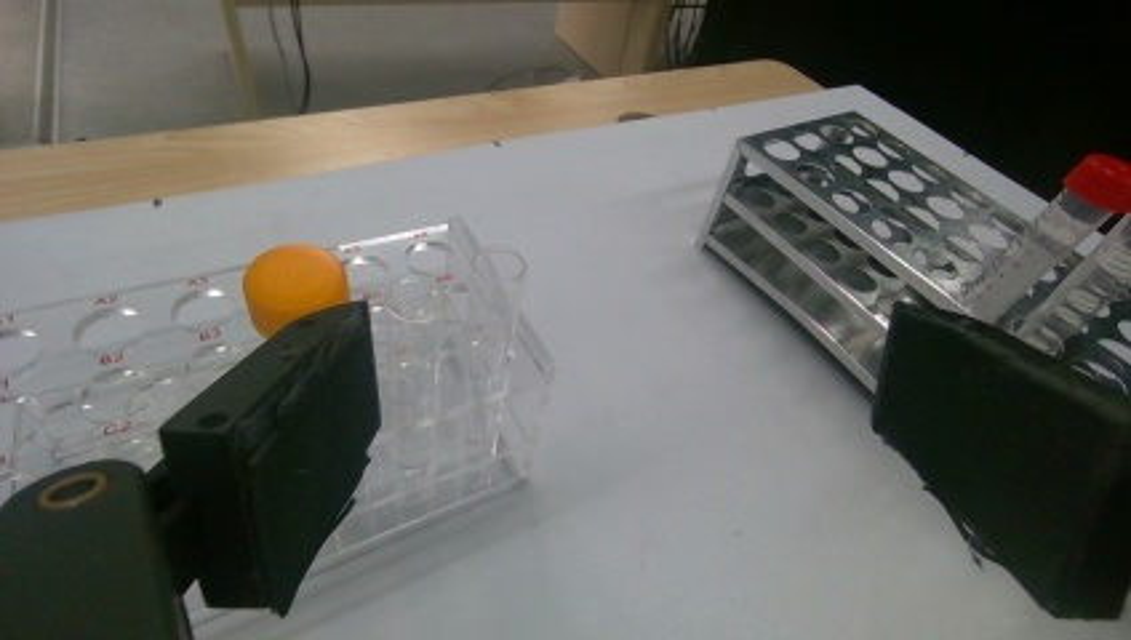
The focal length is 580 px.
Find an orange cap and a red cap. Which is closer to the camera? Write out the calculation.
Orange cap: pixel (297, 286), depth ≈ 12.0 cm
Red cap: pixel (1097, 180), depth ≈ 19.2 cm
Comparison: 12.0 < 19.2
Answer: orange cap
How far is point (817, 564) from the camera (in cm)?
22.7
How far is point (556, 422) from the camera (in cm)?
25.1
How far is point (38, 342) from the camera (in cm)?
15.9
